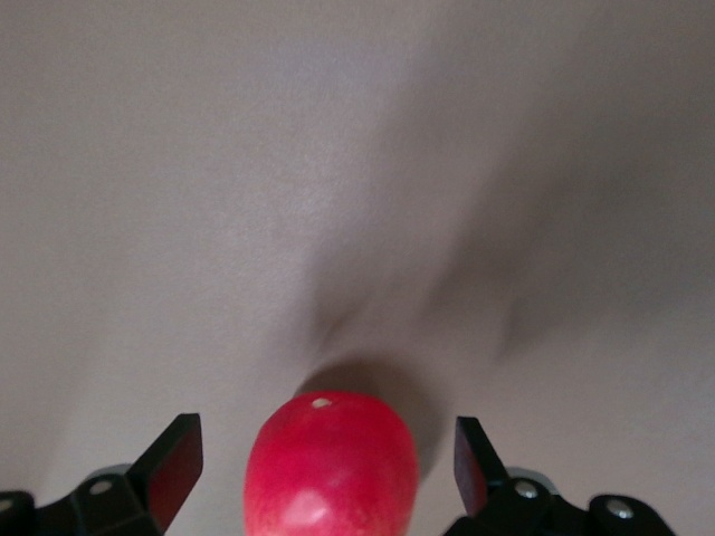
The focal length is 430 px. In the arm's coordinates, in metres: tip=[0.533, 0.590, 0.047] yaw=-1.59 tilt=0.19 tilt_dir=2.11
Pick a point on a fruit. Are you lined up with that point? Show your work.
Fruit: pixel (332, 463)
Going straight down, the gripper lands at: (335, 416)
Offset right in the picture ≈ 0.001 m
Offset up in the picture ≈ -0.011 m
Picture right, in the arm's axes = (cos(yaw), sin(yaw)) = (cos(-1.59), sin(-1.59)) = (-0.019, -1.000)
Picture up, in the arm's axes = (-sin(yaw), cos(yaw)) = (1.000, -0.019)
Move = offset right × picture right + offset up × picture up = 0.001 × (-0.019, -1.000) + (-0.011) × (1.000, -0.019) = (-0.011, -0.001) m
New position = tip + move = (0.533, 0.590) + (-0.011, -0.001) = (0.522, 0.589) m
Length of the move = √((-0.011)² + (-0.001)²) = 0.011 m
Lined up (within 0.02 m)? 0.011 < 0.02, so yes
